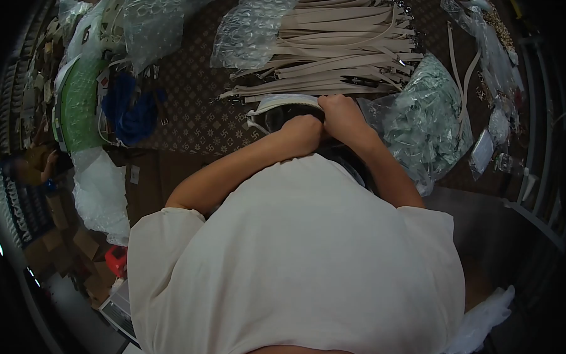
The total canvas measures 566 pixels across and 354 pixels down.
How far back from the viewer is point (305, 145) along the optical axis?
311 millimetres

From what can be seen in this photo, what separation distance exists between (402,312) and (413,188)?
0.245m

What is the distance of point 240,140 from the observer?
532mm

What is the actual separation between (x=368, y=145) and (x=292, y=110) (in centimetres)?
16.9

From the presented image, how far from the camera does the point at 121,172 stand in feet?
2.221

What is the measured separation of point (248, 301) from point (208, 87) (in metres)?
0.557

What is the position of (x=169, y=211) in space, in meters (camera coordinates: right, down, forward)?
(-0.167, 0.051, 0.248)

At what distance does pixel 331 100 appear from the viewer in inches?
11.53

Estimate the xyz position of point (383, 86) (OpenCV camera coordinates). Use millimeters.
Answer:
(265, -237, 419)

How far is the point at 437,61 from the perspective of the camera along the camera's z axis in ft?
1.091

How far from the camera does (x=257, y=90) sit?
0.479m

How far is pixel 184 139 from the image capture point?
55.3 centimetres

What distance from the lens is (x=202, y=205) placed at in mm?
285

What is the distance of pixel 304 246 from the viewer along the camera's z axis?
15.6cm

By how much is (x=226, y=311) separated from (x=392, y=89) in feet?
1.860

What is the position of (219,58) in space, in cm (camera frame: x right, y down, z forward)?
(-16.6, -31.1, 41.7)
